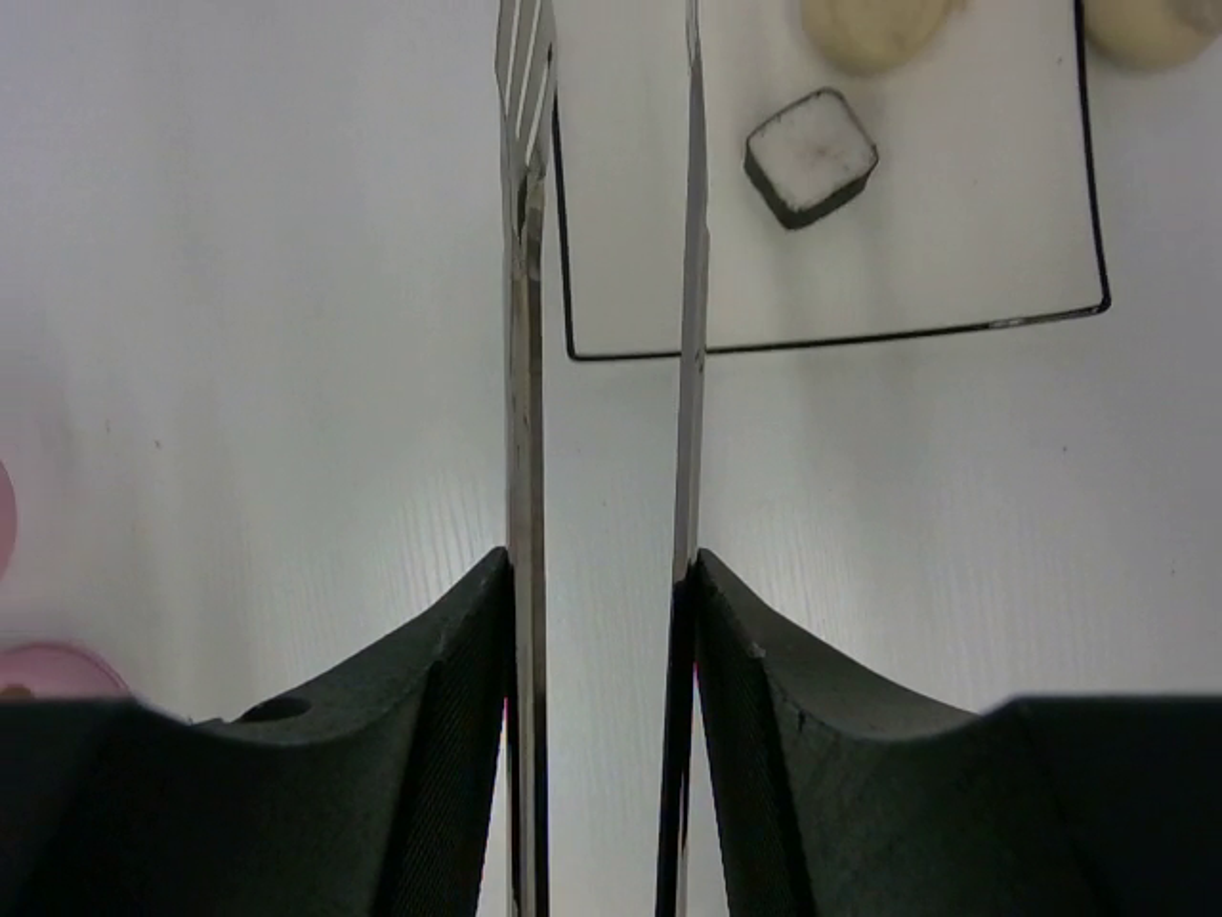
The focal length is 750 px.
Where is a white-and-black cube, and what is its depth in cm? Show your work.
Location: (812, 157)
Edge pixels: (778, 111), (841, 207)
Apparent size = sqrt((841 - 778)^2 + (207 - 111)^2) = 115 px
Real size: about 4.5 cm
Depth = focal length * real size / apparent size = 750 * 4.5 / 115 = 29.3 cm
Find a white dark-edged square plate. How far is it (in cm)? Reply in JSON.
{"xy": [953, 268], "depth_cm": 30.7}
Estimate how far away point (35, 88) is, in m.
0.374
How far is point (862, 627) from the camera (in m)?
0.320
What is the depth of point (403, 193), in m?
0.347
